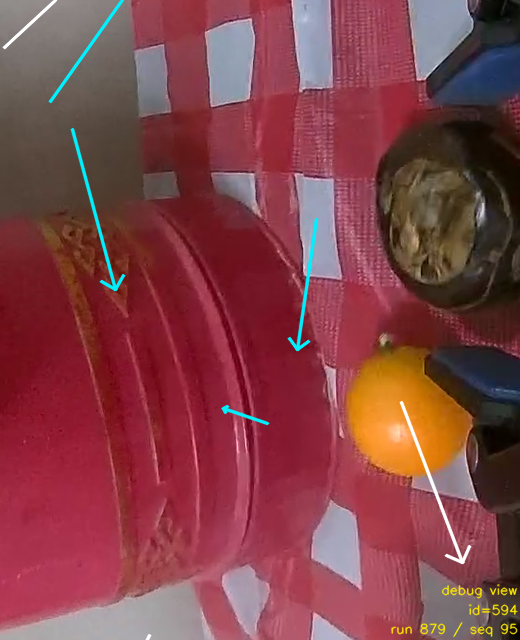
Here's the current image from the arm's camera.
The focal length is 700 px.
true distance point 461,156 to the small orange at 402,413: 64 mm
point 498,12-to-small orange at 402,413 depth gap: 72 mm
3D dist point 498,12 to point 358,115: 100 mm
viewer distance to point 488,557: 177 mm
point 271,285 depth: 232 mm
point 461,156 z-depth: 135 mm
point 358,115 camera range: 192 mm
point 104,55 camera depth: 328 mm
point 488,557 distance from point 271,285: 110 mm
